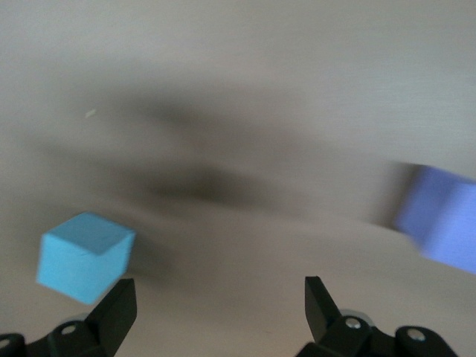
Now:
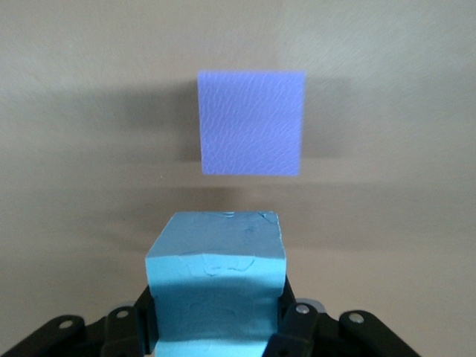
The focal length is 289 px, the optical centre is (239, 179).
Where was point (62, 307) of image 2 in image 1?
[190, 301]
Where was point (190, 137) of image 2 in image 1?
[379, 205]
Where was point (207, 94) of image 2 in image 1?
[461, 200]
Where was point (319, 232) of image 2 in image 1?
[454, 315]
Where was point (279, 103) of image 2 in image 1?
out of view
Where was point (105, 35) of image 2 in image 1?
[348, 105]
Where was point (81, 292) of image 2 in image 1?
[214, 294]
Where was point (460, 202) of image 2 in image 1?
out of view
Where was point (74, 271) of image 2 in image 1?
[217, 276]
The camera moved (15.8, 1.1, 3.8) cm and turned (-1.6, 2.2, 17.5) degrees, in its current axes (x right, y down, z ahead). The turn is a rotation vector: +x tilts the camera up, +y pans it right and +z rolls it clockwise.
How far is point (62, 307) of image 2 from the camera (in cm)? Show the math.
Same point in image 1: (190, 301)
Lens distortion: small
Without the rotation = (190, 301) rotated by (1.6, -2.2, -17.5) degrees = (217, 303)
Shift in x = 217 - 62 = 155 px
Pixels from centre = 217 - 239 = -22 px
Depth = (focal length × move right - pixels from centre × move ahead) / shift = (289 × 15.8 - (-22) × 3.8) / 155 = (4566.2 - (-83.6)) / 155 = 4649.8 / 155 = 30.0 cm
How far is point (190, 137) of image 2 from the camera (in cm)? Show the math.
Same point in image 1: (379, 205)
Lens distortion: small
Without the rotation = (379, 205) rotated by (1.6, -2.2, -17.5) degrees = (366, 156)
Shift in x = 366 - 190 = 176 px
Pixels from centre = 366 - 239 = 127 px
Depth = (focal length × move right - pixels from centre × move ahead) / shift = (289 × 15.8 - 127 × 3.8) / 176 = (4566.2 - 482.6) / 176 = 4083.6 / 176 = 23.2 cm
